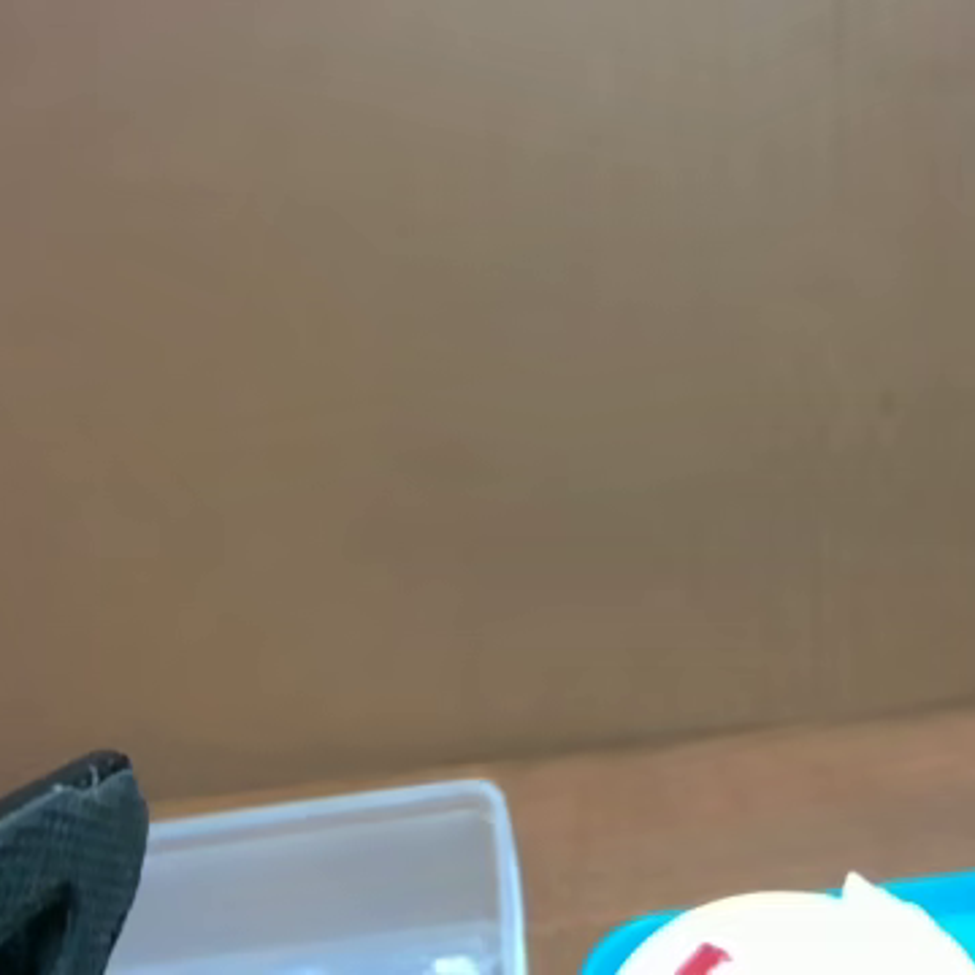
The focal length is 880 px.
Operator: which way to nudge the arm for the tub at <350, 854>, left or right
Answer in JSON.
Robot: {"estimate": "left"}
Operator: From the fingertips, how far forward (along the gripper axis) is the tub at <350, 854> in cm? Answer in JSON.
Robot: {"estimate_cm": 25.5}
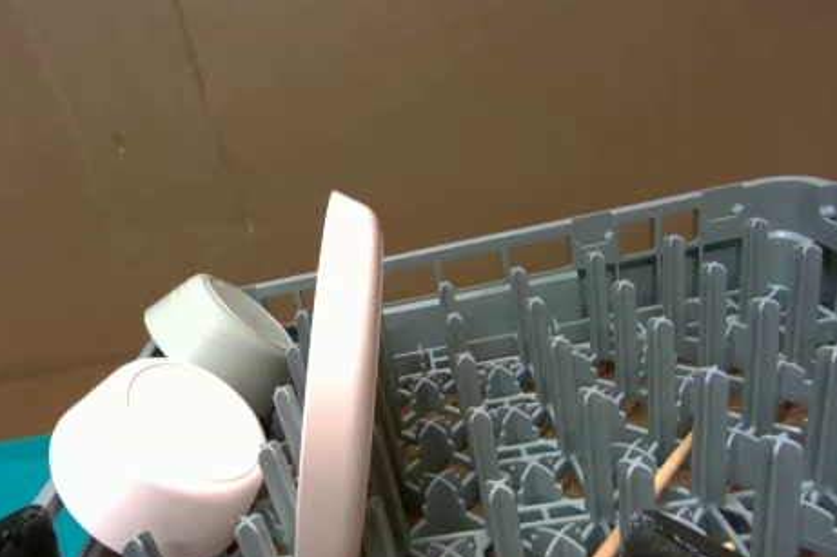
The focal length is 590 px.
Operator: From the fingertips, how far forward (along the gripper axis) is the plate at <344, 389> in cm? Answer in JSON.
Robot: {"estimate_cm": 9.5}
